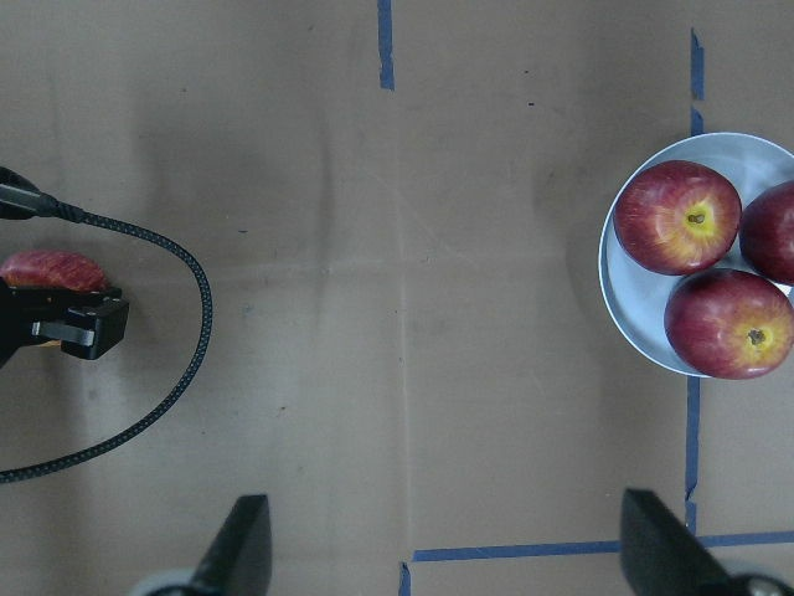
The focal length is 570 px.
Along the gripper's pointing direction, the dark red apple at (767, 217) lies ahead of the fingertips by 24 centimeters.
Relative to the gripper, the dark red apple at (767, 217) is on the right.
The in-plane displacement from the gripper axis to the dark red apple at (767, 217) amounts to 24 centimeters right and 9 centimeters up.
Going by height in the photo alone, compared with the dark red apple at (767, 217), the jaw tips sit lower.
